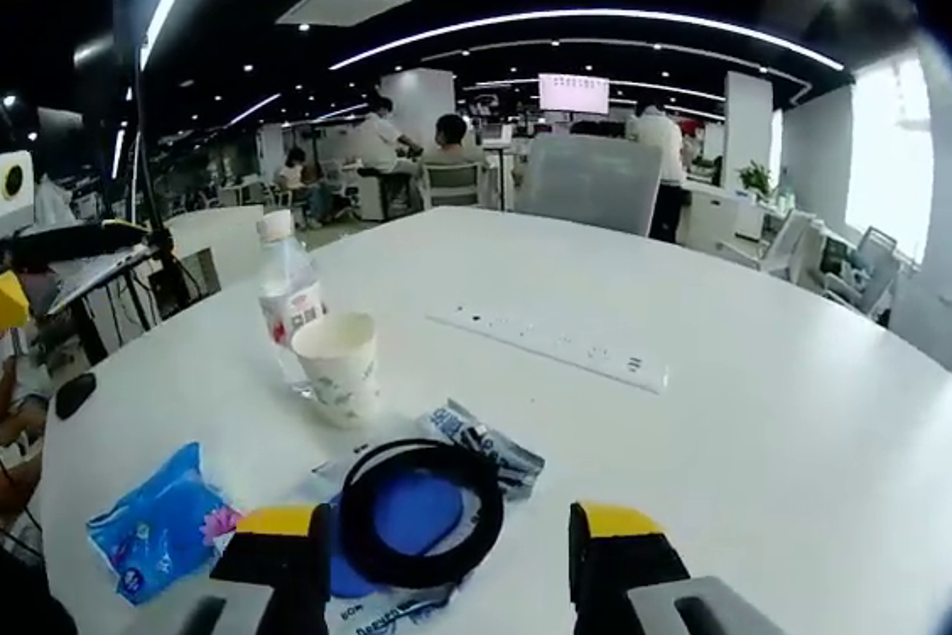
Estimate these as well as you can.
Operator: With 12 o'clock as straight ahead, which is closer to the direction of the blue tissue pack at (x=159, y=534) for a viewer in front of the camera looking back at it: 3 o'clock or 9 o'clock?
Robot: 3 o'clock
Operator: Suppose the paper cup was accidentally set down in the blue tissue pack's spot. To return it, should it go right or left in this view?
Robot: right
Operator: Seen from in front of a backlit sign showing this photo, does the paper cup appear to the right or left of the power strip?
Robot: left
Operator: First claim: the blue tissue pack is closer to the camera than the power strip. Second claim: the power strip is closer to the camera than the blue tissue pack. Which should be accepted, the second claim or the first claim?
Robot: the first claim
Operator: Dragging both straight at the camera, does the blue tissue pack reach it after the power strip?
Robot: no
